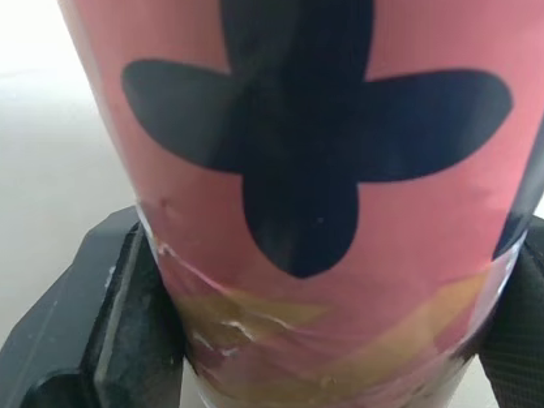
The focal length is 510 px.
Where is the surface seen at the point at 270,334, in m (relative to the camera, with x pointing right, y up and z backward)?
(0.000, -0.015, -0.061)

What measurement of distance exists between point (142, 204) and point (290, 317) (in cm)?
2.1

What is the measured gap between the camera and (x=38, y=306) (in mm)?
61

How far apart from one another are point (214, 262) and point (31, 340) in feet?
0.074

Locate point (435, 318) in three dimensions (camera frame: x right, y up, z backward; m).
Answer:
(0.019, -0.013, -0.061)

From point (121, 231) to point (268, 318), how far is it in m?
0.025

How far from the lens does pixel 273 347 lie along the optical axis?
62 mm

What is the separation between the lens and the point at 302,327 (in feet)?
0.195

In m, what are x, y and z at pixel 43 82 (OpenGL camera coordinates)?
(-0.074, 0.039, -0.162)

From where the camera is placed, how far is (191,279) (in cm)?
6.2

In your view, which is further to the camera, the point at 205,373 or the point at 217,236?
the point at 205,373

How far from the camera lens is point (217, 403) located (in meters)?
0.079

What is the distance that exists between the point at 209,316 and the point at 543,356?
42 mm

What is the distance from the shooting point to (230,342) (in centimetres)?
6.5

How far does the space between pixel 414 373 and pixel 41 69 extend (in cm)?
15.4

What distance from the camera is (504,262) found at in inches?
2.44

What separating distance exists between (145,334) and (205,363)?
1.3 cm

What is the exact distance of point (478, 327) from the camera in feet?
0.226

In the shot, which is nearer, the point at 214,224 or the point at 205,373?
the point at 214,224

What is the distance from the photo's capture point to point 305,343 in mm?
61
